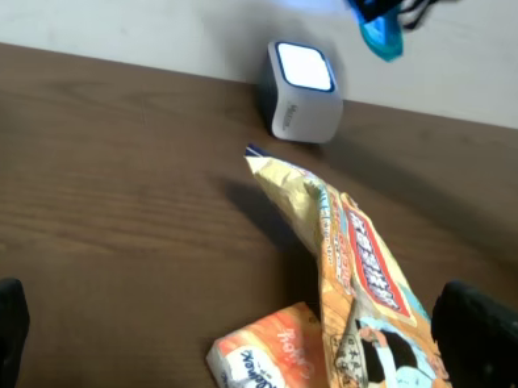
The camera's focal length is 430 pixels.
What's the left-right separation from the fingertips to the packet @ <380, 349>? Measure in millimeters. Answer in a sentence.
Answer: Lining my fingers up with the packet @ <380, 349> takes a sideways move of 82 mm right.
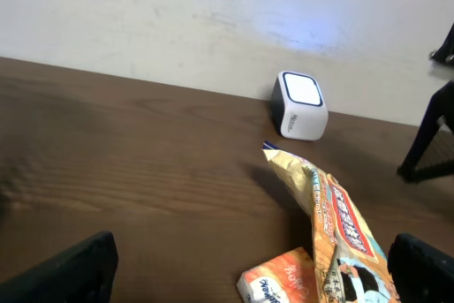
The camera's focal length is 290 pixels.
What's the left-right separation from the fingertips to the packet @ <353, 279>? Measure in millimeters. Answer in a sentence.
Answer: Lining my fingers up with the packet @ <353, 279> takes a sideways move of 78 mm right.
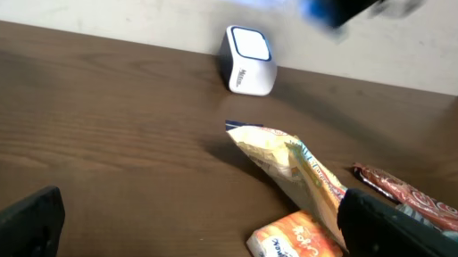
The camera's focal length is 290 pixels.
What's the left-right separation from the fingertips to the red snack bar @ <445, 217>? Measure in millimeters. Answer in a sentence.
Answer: Lining my fingers up with the red snack bar @ <445, 217> takes a sideways move of 311 mm right.
